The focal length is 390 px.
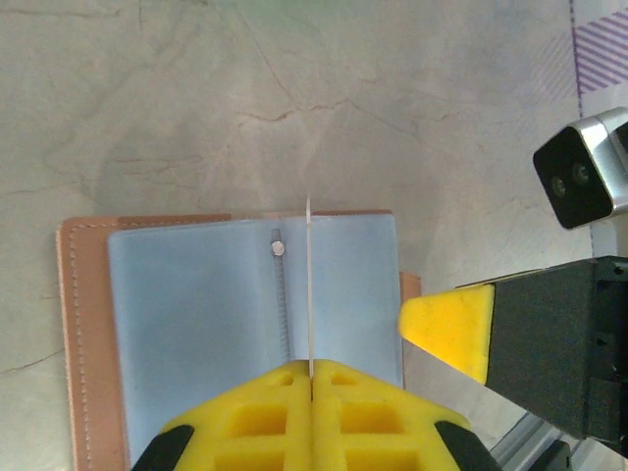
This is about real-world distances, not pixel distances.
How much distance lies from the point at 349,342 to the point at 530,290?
76 mm

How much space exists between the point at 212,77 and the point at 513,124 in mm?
286

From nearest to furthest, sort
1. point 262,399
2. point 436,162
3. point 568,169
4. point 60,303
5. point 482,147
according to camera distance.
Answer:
point 262,399, point 60,303, point 568,169, point 436,162, point 482,147

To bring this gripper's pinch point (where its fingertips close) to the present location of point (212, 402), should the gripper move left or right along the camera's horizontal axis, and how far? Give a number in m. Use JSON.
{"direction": "left", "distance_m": 0.018}

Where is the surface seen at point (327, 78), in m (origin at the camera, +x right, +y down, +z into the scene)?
(0.010, -0.080, 0.194)

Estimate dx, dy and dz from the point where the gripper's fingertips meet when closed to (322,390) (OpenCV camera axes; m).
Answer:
(0.002, -0.006, -0.019)

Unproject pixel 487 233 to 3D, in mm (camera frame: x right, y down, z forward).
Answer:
(137, -3, 294)

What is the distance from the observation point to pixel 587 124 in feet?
0.505

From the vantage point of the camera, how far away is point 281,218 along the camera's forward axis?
0.165 m

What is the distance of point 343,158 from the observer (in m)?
0.199

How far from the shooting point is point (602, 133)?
15.1 centimetres

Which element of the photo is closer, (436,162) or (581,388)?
(581,388)

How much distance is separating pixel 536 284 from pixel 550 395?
0.037 m

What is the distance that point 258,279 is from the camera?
0.151 m

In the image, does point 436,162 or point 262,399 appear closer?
point 262,399

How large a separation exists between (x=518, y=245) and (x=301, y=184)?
239mm

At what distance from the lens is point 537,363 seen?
0.128 meters

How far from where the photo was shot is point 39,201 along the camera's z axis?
0.116 m

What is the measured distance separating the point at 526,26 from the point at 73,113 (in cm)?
40.7

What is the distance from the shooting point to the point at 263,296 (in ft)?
0.499

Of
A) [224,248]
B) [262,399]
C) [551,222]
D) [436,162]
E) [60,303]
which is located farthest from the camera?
[551,222]

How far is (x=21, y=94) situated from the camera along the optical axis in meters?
0.114

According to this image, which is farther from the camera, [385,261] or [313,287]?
[385,261]

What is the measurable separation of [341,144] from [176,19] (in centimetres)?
9.3

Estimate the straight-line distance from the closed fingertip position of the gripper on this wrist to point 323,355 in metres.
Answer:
0.071

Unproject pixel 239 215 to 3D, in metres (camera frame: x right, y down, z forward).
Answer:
(-0.028, -0.009, 0.159)

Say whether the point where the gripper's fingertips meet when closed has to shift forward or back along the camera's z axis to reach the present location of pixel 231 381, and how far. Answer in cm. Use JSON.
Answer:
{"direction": "forward", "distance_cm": 4.9}
